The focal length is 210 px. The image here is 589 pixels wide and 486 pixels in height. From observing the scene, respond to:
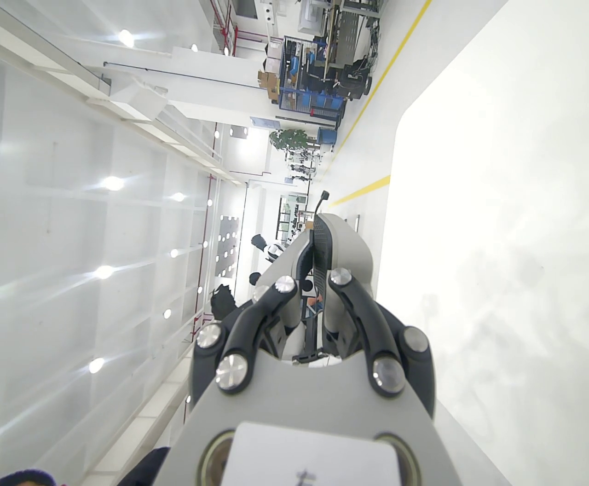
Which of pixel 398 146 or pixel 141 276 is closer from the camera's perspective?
pixel 398 146

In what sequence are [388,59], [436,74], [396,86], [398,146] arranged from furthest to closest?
[388,59] → [396,86] → [436,74] → [398,146]

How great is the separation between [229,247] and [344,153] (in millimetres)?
5221

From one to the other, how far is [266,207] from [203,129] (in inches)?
122.78

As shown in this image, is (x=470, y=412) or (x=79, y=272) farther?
(x=79, y=272)

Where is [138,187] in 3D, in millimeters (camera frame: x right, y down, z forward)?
(-3989, -923, 4704)

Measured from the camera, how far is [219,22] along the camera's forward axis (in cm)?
582.8

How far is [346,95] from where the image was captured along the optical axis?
363.4 centimetres

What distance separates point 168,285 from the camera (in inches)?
225.44

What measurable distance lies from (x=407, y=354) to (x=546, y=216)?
26.4cm

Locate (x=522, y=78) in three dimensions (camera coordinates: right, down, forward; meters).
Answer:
(0.262, -0.184, 0.254)

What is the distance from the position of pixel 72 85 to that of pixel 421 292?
619.6 cm

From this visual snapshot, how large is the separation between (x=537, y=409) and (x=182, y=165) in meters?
7.385

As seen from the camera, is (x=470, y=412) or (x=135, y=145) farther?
(x=135, y=145)

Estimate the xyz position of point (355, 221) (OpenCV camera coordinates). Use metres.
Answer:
(0.655, -0.086, 3.108)

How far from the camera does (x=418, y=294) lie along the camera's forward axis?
0.404m

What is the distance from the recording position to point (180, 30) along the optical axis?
5025 millimetres

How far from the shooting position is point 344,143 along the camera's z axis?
4438 mm

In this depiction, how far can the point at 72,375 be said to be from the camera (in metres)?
3.617

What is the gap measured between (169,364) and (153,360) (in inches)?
27.64

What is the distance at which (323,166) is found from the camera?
6.281 metres

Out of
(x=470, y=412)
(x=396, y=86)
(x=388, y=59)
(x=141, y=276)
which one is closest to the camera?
(x=470, y=412)

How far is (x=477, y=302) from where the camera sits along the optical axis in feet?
0.908
